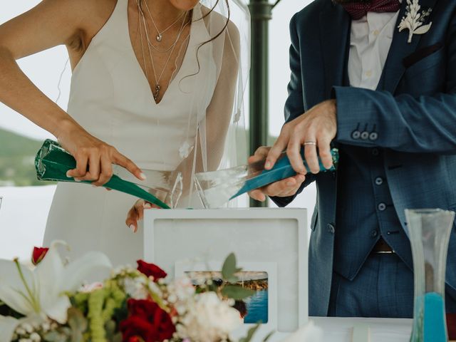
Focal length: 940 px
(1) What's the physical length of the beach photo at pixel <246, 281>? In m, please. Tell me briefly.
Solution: Roughly 0.15 metres at its longest.
